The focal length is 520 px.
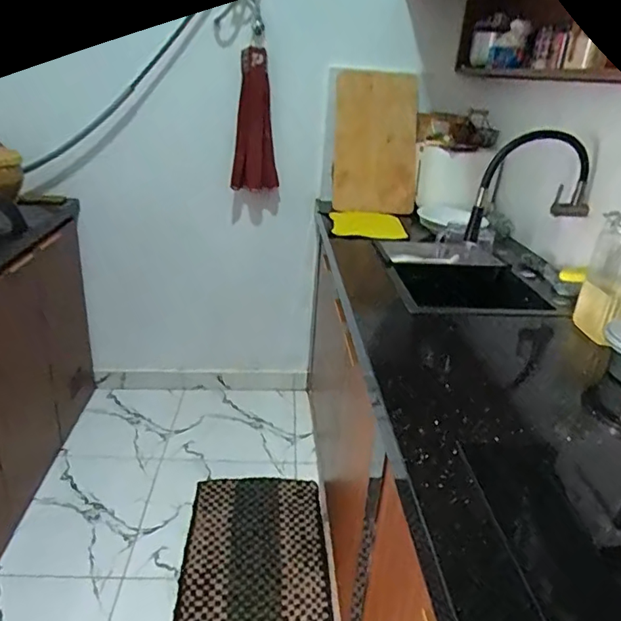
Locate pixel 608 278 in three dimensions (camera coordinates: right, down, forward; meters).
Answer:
(0.591, -0.063, 1.038)

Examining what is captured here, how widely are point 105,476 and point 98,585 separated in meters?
0.405

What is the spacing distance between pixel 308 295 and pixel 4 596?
4.393ft

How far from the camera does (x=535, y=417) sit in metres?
1.257

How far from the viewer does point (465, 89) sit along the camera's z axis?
1.767 metres

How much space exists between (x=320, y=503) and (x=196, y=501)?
41.2cm

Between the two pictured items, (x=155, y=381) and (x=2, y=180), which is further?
(x=155, y=381)

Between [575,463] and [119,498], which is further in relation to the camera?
[119,498]

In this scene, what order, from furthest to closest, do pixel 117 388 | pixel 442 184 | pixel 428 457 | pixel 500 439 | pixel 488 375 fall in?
pixel 117 388 > pixel 442 184 > pixel 488 375 > pixel 500 439 > pixel 428 457

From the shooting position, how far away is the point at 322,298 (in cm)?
213.9

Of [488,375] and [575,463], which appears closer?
[575,463]

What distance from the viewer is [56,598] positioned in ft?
4.603

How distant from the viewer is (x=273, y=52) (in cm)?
170.5

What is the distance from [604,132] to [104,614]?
1740 millimetres

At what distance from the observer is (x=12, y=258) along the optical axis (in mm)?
1524

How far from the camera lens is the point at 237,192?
1797 millimetres

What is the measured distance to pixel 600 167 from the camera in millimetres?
1234

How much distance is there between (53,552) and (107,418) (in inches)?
25.13

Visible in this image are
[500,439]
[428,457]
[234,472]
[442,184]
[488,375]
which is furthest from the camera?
[234,472]

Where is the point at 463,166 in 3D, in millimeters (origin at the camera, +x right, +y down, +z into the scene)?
(483, -454, 1647)

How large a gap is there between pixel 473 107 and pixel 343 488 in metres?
1.343

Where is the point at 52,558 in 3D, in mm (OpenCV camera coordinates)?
(-739, 712, 1499)

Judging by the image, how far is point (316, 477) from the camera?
1.878 meters
